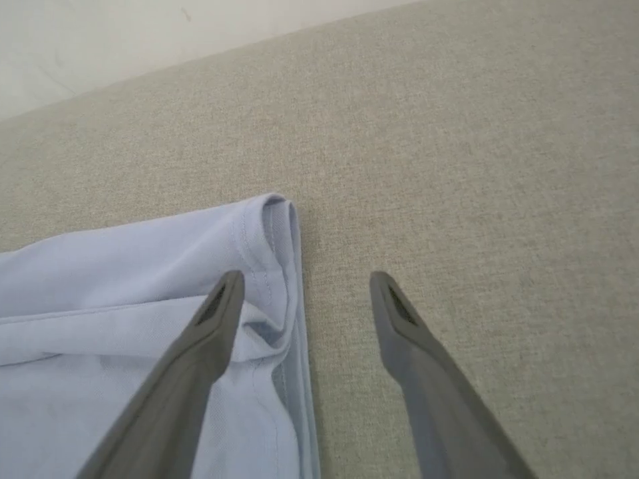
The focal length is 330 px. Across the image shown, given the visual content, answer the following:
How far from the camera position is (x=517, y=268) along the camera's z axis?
0.557 ft

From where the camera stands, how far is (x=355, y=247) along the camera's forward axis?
190 mm

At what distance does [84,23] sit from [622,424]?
0.705m

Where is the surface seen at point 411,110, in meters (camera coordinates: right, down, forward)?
(0.065, -0.092, 0.235)

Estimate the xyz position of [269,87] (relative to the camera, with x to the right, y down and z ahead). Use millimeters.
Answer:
(-44, -133, 283)

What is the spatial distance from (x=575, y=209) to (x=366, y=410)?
0.501 feet

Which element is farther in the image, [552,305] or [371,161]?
[371,161]

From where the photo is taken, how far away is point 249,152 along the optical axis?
24.3 centimetres

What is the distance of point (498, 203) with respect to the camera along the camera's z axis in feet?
0.613

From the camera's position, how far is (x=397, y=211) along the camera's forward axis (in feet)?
0.642

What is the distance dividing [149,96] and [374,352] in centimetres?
32.2

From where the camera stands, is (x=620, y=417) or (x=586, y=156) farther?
(x=586, y=156)

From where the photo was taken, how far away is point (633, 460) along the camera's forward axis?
13.0 centimetres

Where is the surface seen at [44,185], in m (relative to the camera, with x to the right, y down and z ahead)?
(-0.248, -0.048, 0.281)

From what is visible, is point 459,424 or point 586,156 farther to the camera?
point 586,156

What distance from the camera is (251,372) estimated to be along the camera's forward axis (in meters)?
0.159

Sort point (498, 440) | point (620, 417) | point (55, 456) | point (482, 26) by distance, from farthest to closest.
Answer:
point (482, 26)
point (55, 456)
point (620, 417)
point (498, 440)

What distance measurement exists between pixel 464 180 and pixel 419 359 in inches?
5.91

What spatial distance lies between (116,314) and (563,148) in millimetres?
277

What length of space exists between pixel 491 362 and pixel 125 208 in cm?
25.7

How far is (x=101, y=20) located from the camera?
0.460m

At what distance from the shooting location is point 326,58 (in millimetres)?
290

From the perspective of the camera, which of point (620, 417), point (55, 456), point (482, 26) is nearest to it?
point (620, 417)
